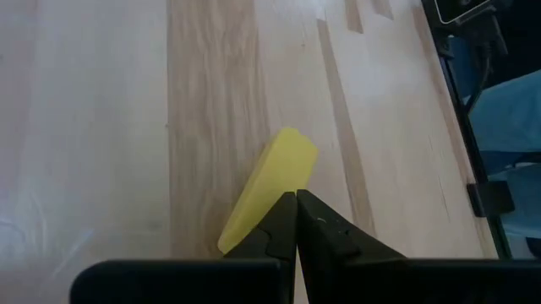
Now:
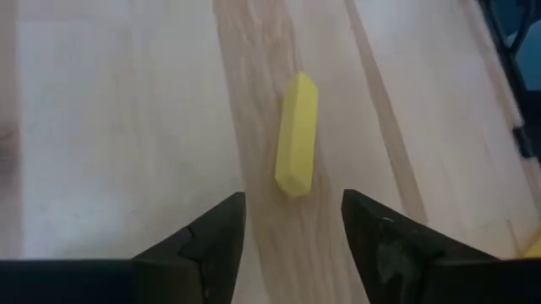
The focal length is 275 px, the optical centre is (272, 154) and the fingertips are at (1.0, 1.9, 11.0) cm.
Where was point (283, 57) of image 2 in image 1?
[243, 72]
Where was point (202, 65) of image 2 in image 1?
[139, 63]
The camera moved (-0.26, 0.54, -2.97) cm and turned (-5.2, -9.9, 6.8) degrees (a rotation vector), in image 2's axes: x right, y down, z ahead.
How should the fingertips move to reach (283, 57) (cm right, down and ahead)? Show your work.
Match in image 1: (243, 72)
Lens distortion: small
With the camera's turn undone = (243, 72) rotated by (5.2, 9.9, -6.8) degrees = (279, 46)
Disparity in y = 46 − 57 = -11 px
Pixels from centre = 46 − 154 = -108 px
Depth = (focal length × move down − pixels from centre × move ahead) ÷ disparity = (275 × 0.54 − (-108) × (-2.97)) ÷ (-11) = (148.5 − 320.76) ÷ (-11) = -172.26 ÷ (-11) = 15.7 cm
Right of the camera = (x − centre x) × depth ÷ focal length = (283 − 272) × 15.7 ÷ 275 = 0.6 cm
Down from the camera = (y − centre y) × depth ÷ focal length = (57 − 154) × 15.7 ÷ 275 = -5.5 cm
Offset = (right, down, depth) − fingertips = (0.6, -5.5, 15.7) − (1.0, 1.9, 11.0) = (-0.4, -7.4, 4.7) cm
Between the fingers? no
